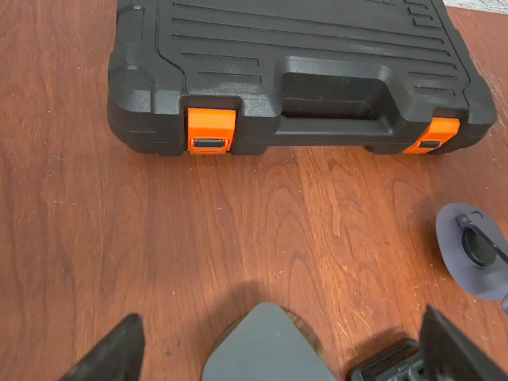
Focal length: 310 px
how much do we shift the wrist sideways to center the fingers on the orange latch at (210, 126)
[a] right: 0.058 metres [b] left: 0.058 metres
[b] left: 0.058 metres
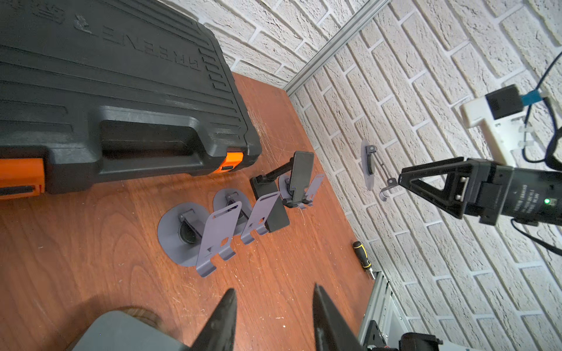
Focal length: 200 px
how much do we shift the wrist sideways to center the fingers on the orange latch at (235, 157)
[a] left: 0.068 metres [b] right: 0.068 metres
[a] left: 0.068 metres
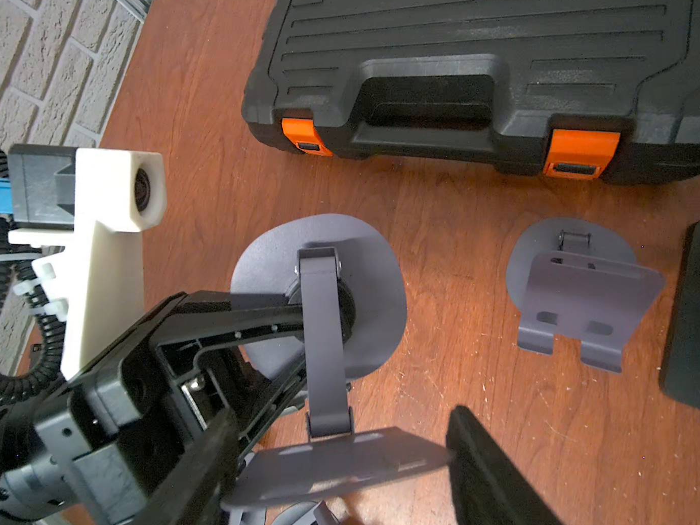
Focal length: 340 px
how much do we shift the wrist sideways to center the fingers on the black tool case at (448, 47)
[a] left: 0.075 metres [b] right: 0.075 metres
[b] right: 0.075 metres
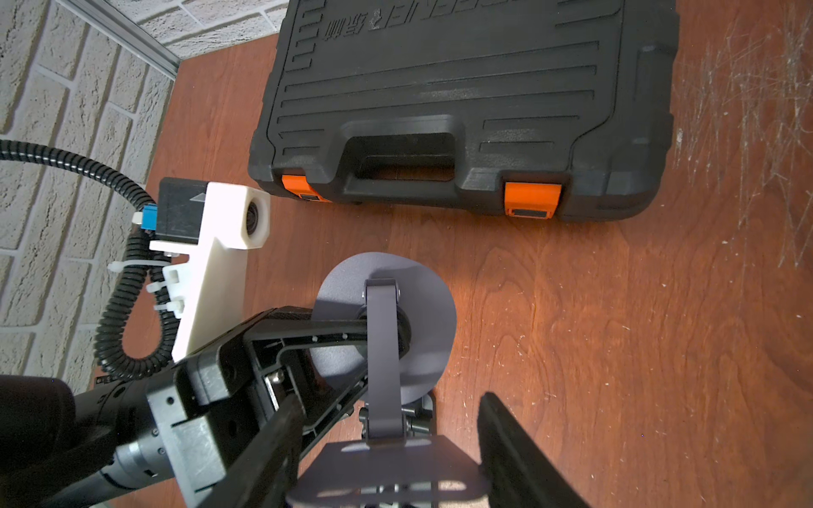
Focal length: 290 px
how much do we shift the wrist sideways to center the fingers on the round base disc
right: 0.019 metres
